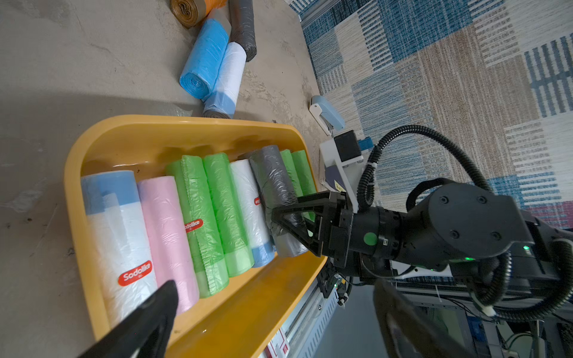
fingers -> the yellow storage box at pixel 186,130: lateral, vertical, depth? No need to be exact. Reply in plain English. Answer: In gripper coordinates, the offset from the fingertips to the yellow storage box at pixel 186,130 is 10 cm to the left, 3 cm up and 15 cm forward.
